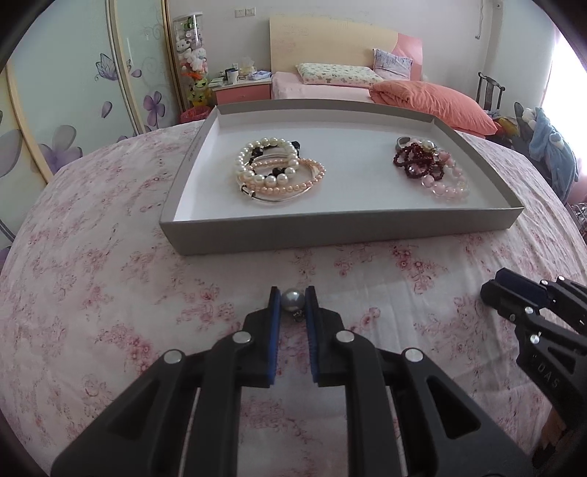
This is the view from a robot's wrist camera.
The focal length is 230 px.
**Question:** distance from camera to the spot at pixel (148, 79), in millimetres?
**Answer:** 1045 millimetres or so.

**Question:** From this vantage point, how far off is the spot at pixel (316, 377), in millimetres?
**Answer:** That's 66 millimetres.

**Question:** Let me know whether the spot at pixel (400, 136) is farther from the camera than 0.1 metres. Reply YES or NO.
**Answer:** YES

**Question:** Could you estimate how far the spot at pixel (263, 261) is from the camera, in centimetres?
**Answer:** The camera is 14.5 centimetres from the spot at pixel (263, 261).

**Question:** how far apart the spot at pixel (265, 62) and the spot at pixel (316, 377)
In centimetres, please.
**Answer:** Close to 219.5 centimetres.

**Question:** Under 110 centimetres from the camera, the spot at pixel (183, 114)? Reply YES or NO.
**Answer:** NO

